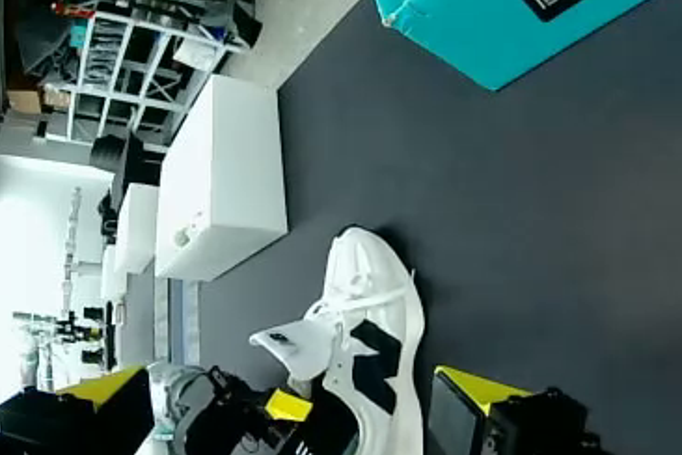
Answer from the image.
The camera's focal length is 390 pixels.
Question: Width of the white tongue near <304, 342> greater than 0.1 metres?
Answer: No.

